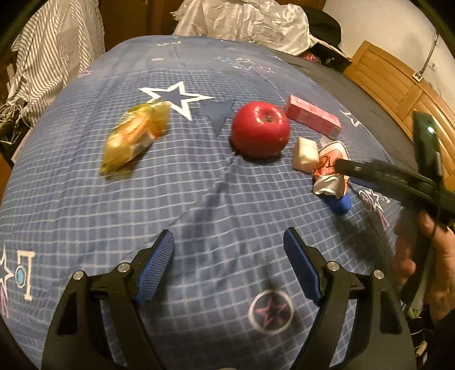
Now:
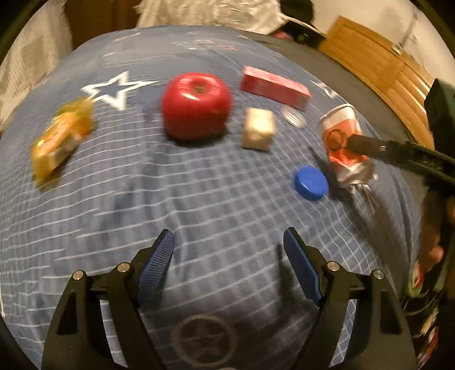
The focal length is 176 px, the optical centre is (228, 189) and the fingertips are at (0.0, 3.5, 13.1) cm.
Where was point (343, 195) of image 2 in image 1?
[364, 212]
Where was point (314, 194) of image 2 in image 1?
[343, 210]
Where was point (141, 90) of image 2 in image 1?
[202, 103]
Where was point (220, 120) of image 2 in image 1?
[281, 145]
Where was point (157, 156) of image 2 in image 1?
[233, 166]
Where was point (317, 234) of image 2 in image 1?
[340, 241]
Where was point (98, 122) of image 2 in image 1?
[170, 127]
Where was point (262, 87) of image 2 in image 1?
[303, 116]
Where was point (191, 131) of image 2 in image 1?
[258, 151]
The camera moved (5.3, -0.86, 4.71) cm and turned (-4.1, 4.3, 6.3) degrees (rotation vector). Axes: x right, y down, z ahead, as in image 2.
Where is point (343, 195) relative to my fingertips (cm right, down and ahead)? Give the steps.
Match in image 1: (364, 212)
Lens distortion: too large to triangulate
Depth ≈ 18.1 cm
Right of the camera ≈ 14.1 cm
Down from the camera ≈ 0.7 cm
Offset = (right, down, depth) − fingertips = (14.1, 0.7, 18.1) − (0.0, 3.5, 13.1) = (14.1, -2.8, 5.0) cm
Would closing now pinch that exact spot? no
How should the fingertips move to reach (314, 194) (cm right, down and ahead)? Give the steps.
Match in image 1: (343, 210)
Lens distortion: too large to triangulate
Depth ≈ 15.7 cm
Right of the camera ≈ 8.3 cm
Down from the camera ≈ 0.5 cm
Offset = (right, down, depth) − fingertips = (8.3, 0.5, 15.7) − (0.0, 3.5, 13.1) = (8.3, -3.0, 2.6) cm
Would closing now pinch that exact spot? no
